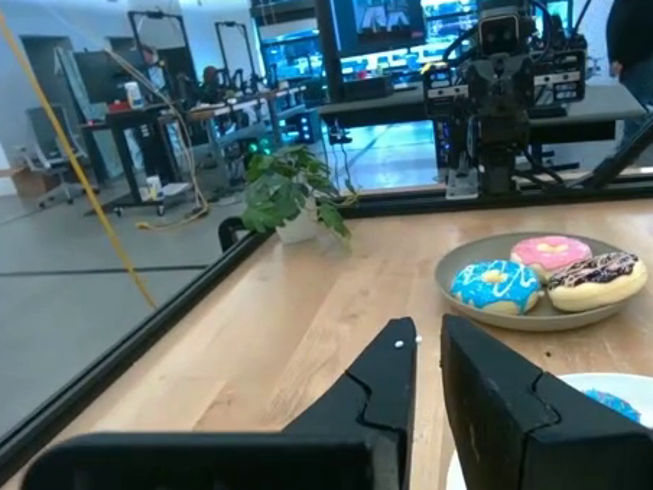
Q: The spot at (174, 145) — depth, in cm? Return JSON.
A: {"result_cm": 415.7}
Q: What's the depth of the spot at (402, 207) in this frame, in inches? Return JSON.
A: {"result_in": 29.6}
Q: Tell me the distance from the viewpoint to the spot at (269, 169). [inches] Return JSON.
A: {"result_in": 27.5}
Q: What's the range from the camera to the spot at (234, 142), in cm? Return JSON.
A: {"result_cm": 418.9}
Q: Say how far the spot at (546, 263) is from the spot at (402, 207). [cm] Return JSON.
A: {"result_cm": 33.4}
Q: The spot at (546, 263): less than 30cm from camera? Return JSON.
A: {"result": false}
